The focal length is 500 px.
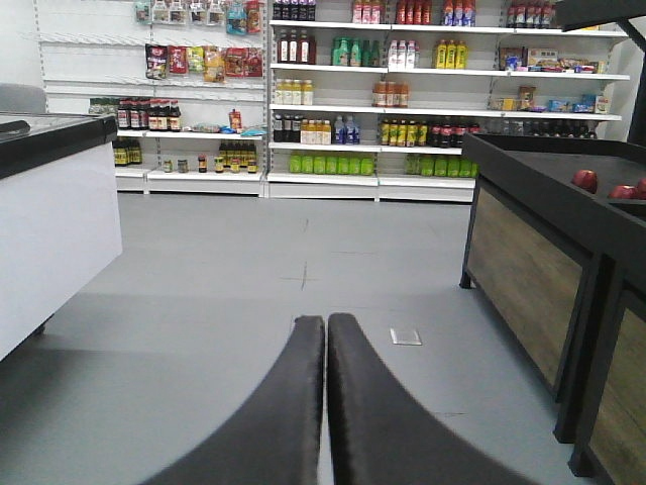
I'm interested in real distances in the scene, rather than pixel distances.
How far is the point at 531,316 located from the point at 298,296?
1043mm

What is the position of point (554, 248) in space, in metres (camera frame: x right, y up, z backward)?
(0.712, -0.067, -1.530)

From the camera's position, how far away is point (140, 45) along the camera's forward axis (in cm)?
403.6

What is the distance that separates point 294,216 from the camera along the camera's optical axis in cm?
355.7

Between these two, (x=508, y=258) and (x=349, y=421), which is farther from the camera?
(x=508, y=258)

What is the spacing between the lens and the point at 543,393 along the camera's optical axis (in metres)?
1.702

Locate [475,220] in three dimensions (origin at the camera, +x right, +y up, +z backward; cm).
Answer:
(71.1, 2.5, -229.6)

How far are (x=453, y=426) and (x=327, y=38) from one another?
10.699 ft

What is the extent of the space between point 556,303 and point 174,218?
2.574 metres

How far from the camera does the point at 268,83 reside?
4113 mm

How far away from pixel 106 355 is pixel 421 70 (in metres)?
3.001

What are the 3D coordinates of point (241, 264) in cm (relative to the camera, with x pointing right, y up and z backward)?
(-42.9, -20.5, -268.4)

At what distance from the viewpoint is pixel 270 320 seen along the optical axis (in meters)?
2.110

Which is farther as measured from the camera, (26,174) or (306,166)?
(306,166)

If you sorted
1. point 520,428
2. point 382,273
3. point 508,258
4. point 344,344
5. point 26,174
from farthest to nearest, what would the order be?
point 382,273, point 508,258, point 520,428, point 26,174, point 344,344

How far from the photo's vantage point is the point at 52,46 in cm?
404.1

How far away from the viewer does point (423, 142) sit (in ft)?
13.276

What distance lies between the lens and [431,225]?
11.342 feet

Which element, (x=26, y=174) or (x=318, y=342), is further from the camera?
(x=26, y=174)

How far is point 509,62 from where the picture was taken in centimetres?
388.3

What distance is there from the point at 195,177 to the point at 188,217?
24.87 inches

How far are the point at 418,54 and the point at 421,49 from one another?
6.0 cm

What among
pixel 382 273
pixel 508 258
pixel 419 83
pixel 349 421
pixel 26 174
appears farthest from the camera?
pixel 419 83
